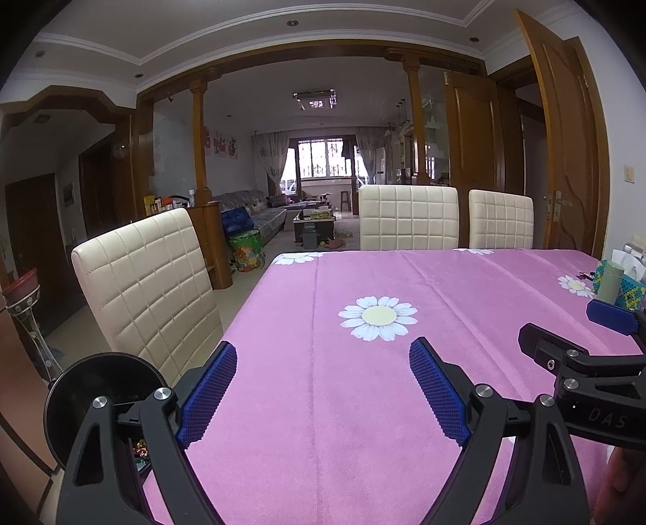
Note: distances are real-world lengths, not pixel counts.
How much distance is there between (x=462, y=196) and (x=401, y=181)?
2811 mm

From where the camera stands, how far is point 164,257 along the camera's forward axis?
1.693 ft

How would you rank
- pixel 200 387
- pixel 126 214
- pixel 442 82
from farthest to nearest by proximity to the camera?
pixel 126 214, pixel 442 82, pixel 200 387

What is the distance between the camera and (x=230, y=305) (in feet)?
6.83

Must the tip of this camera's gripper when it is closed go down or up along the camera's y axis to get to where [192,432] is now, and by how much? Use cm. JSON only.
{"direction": "down", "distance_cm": 1.7}

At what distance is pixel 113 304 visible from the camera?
1.130ft

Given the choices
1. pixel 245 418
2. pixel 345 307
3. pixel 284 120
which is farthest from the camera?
pixel 284 120

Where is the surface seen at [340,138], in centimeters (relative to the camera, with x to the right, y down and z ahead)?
(36.5, -296.9, 484.0)

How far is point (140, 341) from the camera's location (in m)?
0.40

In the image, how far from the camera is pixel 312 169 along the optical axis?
502.0cm

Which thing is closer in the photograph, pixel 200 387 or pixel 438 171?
pixel 200 387

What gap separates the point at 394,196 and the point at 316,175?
15.104 feet

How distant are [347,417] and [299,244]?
133.82 inches

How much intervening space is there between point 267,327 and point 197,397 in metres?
0.33

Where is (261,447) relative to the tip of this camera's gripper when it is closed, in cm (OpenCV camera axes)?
(-6.0, 13.3, 6.3)

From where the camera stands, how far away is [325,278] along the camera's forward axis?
22.45 inches

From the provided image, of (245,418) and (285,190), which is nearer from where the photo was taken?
(245,418)

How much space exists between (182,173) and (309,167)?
303.0cm

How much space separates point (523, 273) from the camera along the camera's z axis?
520mm

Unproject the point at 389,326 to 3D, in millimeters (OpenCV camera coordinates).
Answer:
(105, 81, 377)

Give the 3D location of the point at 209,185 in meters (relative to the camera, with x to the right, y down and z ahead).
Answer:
(-1.856, -1.458, 3.553)

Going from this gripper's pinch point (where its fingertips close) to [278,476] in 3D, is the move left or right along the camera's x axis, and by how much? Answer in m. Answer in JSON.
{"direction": "left", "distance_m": 0.040}

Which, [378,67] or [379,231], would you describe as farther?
[378,67]

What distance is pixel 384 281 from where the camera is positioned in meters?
0.54

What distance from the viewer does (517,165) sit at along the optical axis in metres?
1.62

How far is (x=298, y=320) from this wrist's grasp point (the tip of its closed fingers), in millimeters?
285

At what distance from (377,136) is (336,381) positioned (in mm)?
5618
